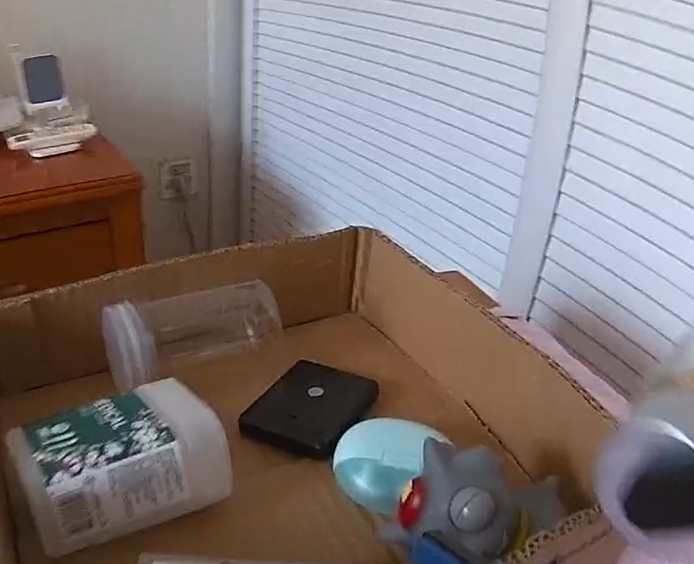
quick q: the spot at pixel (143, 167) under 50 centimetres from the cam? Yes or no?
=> no
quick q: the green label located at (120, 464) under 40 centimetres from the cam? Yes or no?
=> yes
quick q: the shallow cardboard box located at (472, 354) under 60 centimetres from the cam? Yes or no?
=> yes
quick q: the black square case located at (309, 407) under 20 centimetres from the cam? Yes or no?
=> no
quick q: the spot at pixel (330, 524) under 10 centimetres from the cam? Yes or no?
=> no
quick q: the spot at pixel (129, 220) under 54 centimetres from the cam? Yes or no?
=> no
